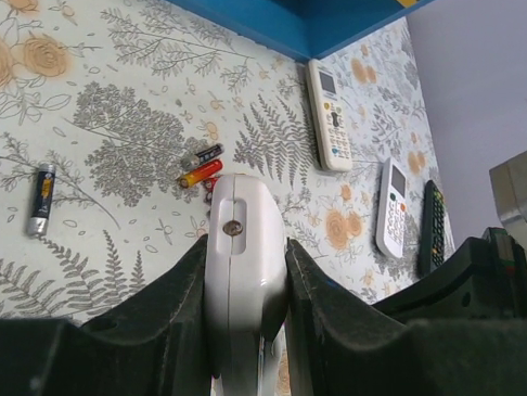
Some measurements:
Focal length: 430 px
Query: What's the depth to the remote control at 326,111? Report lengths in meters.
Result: Around 0.476 meters.
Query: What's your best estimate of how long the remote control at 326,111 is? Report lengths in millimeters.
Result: close to 131 millimeters
